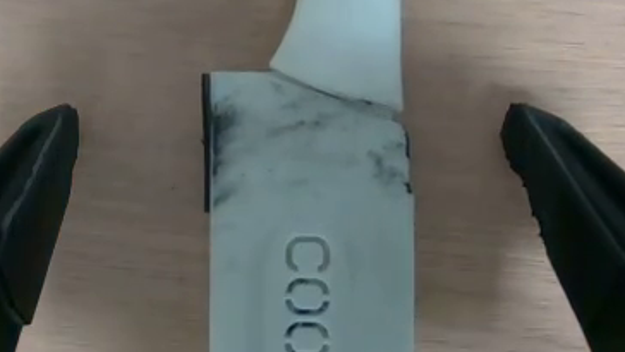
what depth is point (x=606, y=244) at
In meters, please. Roughly is fine. Just the number.
0.09
what depth is point (x=119, y=296) at
In meters, please. Roughly is fine. Just the number.
0.14
what depth is point (x=500, y=193) at
In meters, please. Roughly is fine. Just the number.
0.15
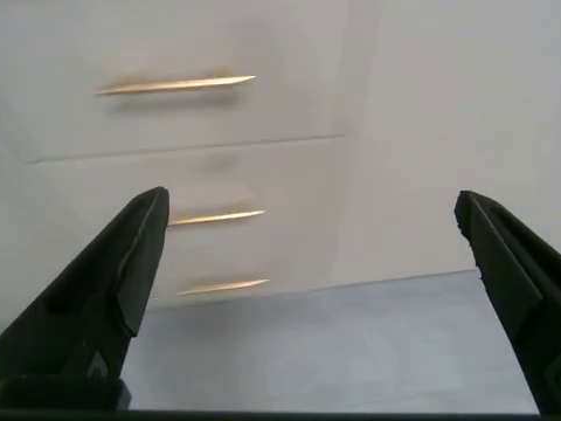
what depth is point (x=480, y=54) at
In meters, please. Roughly is fine. Just the number.
0.47
what depth is point (x=90, y=22) at
In meters, please. Roughly is fine. Just the number.
0.37
what depth is point (x=224, y=260) at
In meters, please. Roughly is fine. Just the number.
0.73
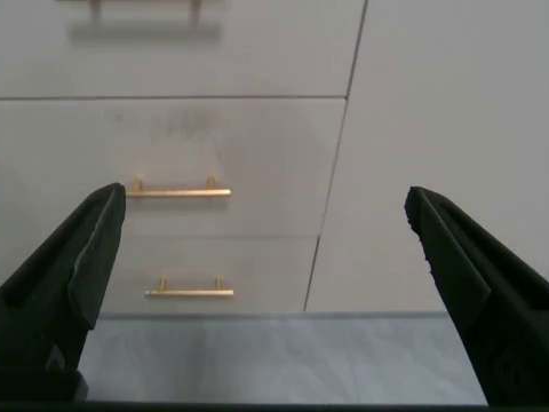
what depth is point (x=69, y=112) at
In meters, please. Roughly is fine. Just the number.
0.40
what depth is point (x=4, y=96) at
In meters, please. Roughly is fine. Just the number.
0.37
what depth is point (x=405, y=350) at
In meters, please. Roughly is fine. Just the number.
0.79
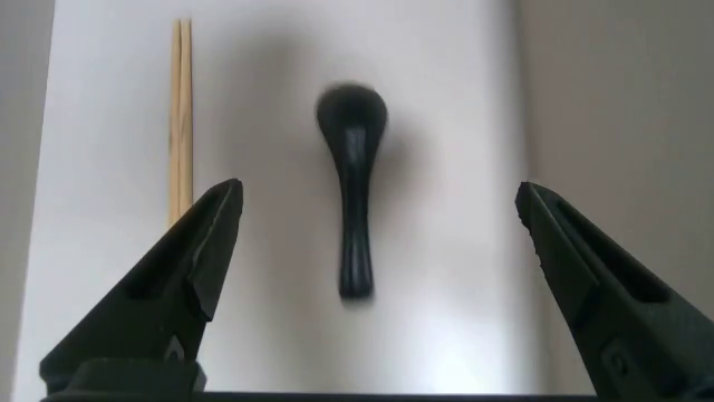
what depth is point (x=423, y=340) at
In meters, please. Roughly is fine. Just the number.
0.24
what depth is point (x=271, y=366) at
In meters, please. Roughly is fine. Just the number.
0.23
what depth is point (x=316, y=174) at
In meters, please. Roughly is fine. Just the number.
0.25
